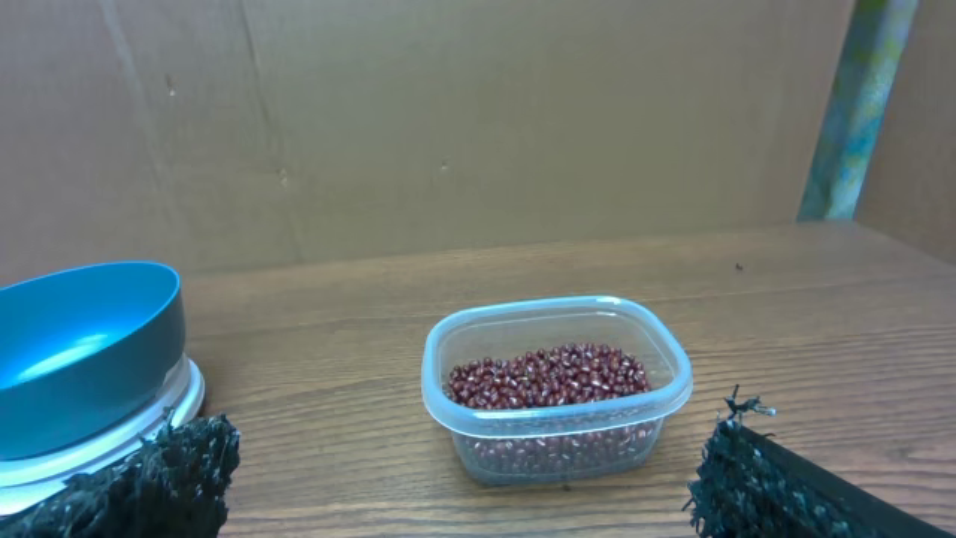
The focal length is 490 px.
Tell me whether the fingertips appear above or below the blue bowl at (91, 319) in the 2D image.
below
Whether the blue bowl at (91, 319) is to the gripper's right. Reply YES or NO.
NO
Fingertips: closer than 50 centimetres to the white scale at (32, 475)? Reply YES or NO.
YES
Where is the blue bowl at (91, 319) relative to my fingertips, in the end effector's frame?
left 31.2 centimetres; down 13.0 centimetres; forward 26.4 centimetres
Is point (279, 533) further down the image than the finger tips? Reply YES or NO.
YES
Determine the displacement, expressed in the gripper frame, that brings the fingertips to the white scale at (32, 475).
left 26.5 centimetres; down 16.3 centimetres; forward 13.6 centimetres
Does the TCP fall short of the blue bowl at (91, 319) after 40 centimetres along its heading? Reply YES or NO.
NO
